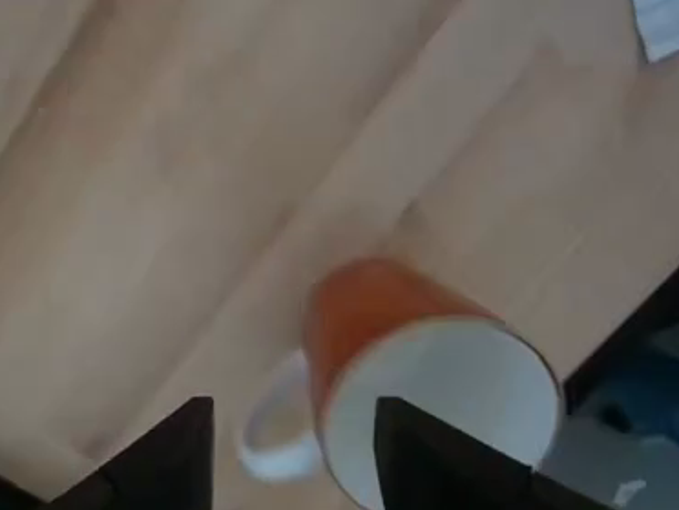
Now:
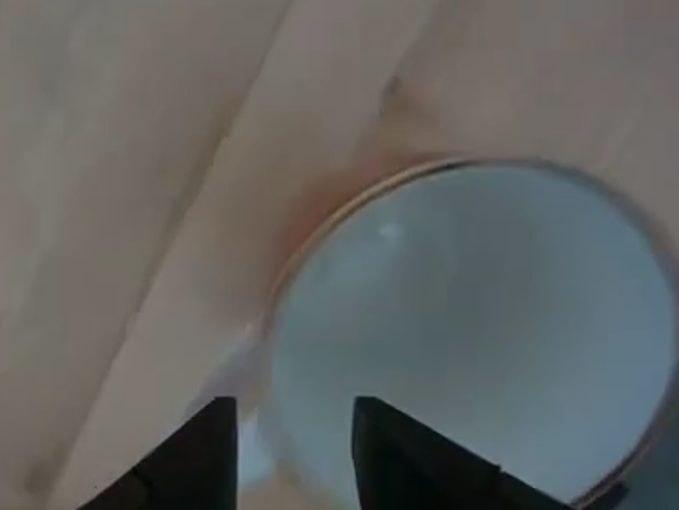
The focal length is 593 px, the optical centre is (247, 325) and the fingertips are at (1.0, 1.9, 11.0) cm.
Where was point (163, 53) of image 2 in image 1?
[258, 155]
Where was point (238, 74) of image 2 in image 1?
[307, 176]
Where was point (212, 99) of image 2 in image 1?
[286, 192]
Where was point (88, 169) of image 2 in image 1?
[185, 226]
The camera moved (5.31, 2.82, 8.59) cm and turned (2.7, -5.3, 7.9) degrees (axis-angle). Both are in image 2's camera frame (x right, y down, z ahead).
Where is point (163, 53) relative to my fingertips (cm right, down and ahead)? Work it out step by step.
Same point in image 1: (258, 155)
Lens distortion: small
With the camera's turn undone = (258, 155) rotated by (-2.7, 5.3, -7.9) degrees = (291, 180)
Disparity in x = 291 - 163 = 128 px
Pixels from centre = 291 - 247 = 44 px
Depth = (focal length · move right - pixels from centre · move ahead) / disparity = (593 · 5.31 - 44 · 8.59) / 128 = (3148.83 - 377.96) / 128 = 2770.87 / 128 = 21.6 cm
Right of the camera = (x - centre x) · depth / focal length = (163 - 247) · 21.6 / 593 = -3.1 cm
Down from the camera = (y - centre y) · depth / focal length = (53 - 325) · 21.6 / 593 = -9.9 cm
From the fingertips = (right, down, depth) - fingertips = (-3.1, -9.9, 21.6) - (1.0, 1.9, 11.0) = (-4.1, -11.8, 10.6) cm
Between the fingers? no
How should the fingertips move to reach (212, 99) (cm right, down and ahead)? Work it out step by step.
Same point in image 1: (286, 192)
Lens distortion: small
With the camera's turn undone = (286, 192) rotated by (-2.7, 5.3, -7.9) degrees = (324, 212)
Disparity in y = 212 - 99 = 113 px
Pixels from centre = 212 - 325 = -113 px
Depth = (focal length · move down - pixels from centre · move ahead) / disparity = (593 · 2.82 - (-113) · 8.59) / 113 = (1672.26 - (-970.67)) / 113 = 2642.93 / 113 = 23.4 cm
Right of the camera = (x - centre x) · depth / focal length = (212 - 247) · 23.4 / 593 = -1.4 cm
Down from the camera = (y - centre y) · depth / focal length = (99 - 325) · 23.4 / 593 = -8.9 cm
From the fingertips = (right, down, depth) - fingertips = (-1.4, -8.9, 23.4) - (1.0, 1.9, 11.0) = (-2.4, -10.8, 12.4) cm
Between the fingers? no
